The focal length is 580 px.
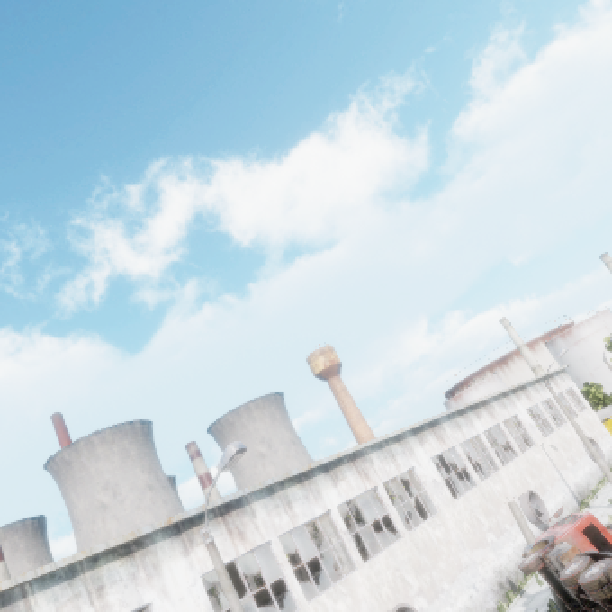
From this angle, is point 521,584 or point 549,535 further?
point 521,584

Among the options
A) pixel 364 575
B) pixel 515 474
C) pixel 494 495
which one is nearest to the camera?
pixel 364 575

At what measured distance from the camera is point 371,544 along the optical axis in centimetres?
5363

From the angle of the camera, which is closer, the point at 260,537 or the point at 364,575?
the point at 260,537

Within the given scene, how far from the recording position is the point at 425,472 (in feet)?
106

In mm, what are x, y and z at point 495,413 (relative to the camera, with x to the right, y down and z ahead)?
(13887, 8143, 43467)

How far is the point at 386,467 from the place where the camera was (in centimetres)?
2993

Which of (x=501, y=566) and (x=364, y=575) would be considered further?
(x=501, y=566)

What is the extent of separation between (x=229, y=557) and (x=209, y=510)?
5.74 ft

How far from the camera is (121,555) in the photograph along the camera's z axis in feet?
57.4

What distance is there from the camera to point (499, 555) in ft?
107

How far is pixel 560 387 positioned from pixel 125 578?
166 ft

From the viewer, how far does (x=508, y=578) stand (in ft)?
104

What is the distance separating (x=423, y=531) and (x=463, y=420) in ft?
38.5

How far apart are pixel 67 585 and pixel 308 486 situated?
37.7 feet

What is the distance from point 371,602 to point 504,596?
10667mm

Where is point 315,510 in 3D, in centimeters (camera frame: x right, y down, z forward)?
(34, 885, 2455)

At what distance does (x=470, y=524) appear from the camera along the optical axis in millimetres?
32266

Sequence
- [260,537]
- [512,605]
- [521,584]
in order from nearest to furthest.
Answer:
[260,537]
[512,605]
[521,584]

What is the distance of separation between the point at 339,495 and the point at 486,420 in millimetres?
19198

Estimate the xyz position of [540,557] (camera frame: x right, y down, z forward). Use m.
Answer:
(9.35, 10.21, 23.63)

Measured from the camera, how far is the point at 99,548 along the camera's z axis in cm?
1670

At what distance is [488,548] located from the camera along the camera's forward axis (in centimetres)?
3215
